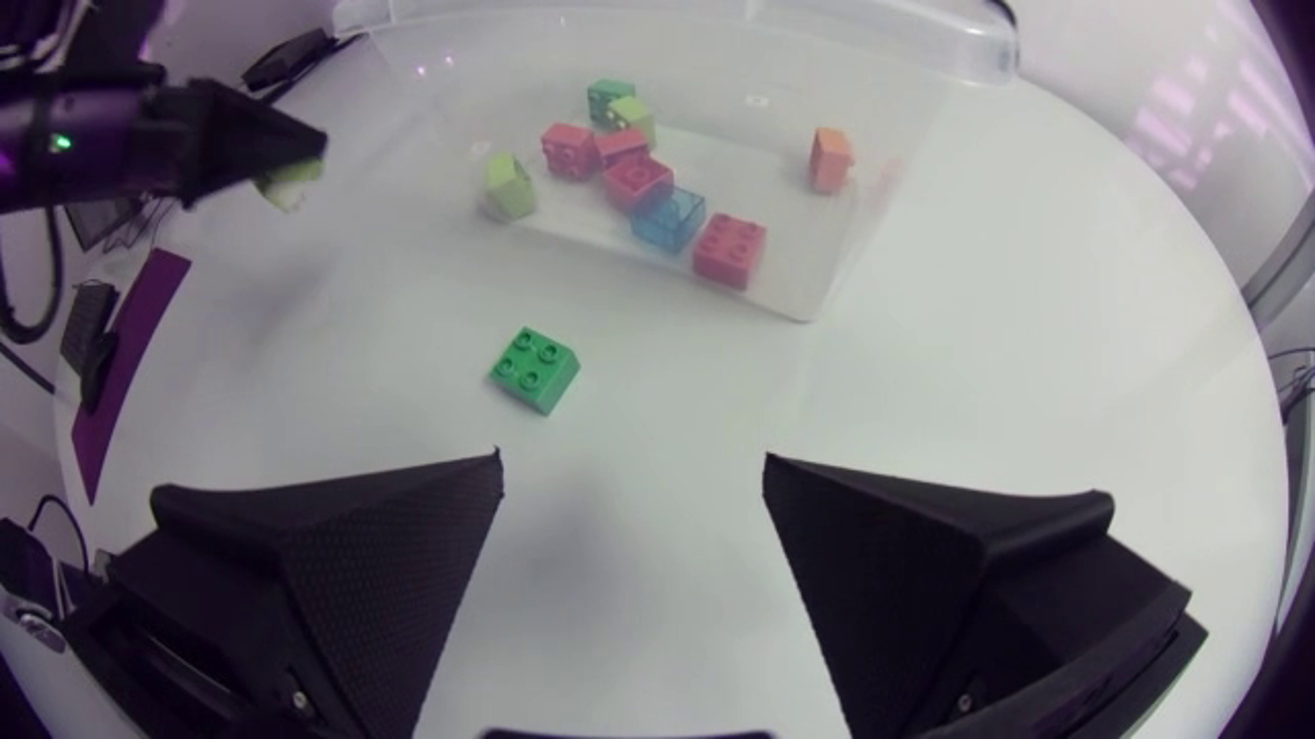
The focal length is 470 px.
Input: Ignoring left and right, is the green duplo brick at (537, 368) up or down from the container at (473, 48) in the picture?
Output: Down.
Input: Looking at the gripper camera image, is the green duplo brick at (537, 368) narrower than 5cm? Write 1 for yes and 0 for no.
Output: 1
